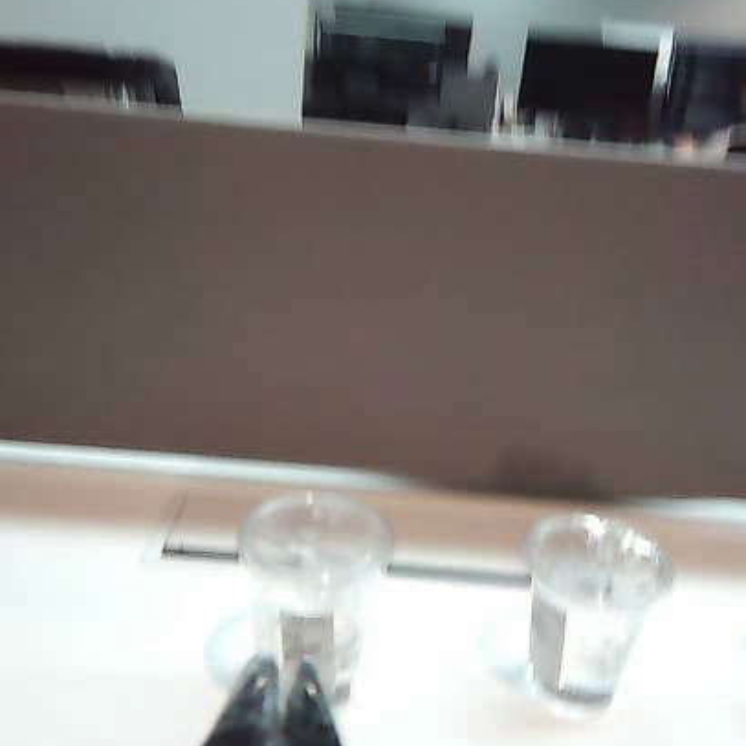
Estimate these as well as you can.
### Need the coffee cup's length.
About 124 mm.

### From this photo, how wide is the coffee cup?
About 74 mm.

